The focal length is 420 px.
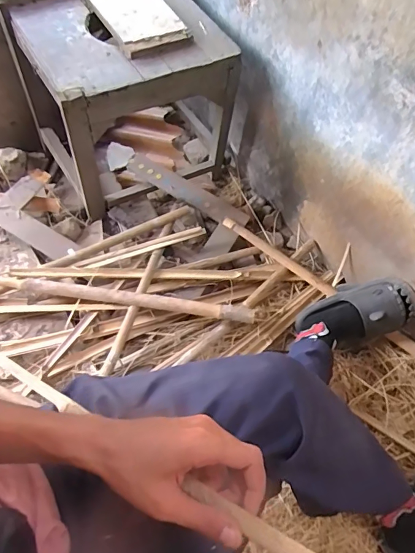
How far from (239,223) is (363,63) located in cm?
52.5

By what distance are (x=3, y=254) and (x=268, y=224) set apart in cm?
73.0

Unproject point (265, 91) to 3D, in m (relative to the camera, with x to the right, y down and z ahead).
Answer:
(0.146, -0.465, 1.016)

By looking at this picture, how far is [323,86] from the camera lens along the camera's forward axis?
851 millimetres

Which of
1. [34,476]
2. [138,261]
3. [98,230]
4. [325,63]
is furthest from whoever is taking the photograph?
[98,230]

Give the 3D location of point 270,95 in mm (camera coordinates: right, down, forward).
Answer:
(157, -452, 1015)

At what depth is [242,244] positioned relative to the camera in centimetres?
112.6

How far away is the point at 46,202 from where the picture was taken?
1154 millimetres

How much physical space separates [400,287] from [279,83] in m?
0.545

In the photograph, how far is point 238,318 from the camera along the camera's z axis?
3.190ft

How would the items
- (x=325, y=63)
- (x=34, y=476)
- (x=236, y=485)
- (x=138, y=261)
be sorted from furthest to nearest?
(x=138, y=261) > (x=325, y=63) > (x=34, y=476) > (x=236, y=485)

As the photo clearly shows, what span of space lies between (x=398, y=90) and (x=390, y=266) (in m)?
0.391

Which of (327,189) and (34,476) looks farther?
(327,189)

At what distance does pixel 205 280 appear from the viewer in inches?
42.30

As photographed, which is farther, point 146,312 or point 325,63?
point 146,312

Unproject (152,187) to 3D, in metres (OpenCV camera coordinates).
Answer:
(-0.157, -0.260, 1.196)

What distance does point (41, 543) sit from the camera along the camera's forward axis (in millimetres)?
469

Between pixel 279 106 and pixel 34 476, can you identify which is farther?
pixel 279 106

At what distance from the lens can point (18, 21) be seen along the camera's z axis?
95.4cm

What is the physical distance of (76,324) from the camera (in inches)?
39.18

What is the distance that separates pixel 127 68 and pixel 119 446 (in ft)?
2.552

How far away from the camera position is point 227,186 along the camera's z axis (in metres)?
1.261

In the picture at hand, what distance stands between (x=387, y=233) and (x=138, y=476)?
2.526 ft
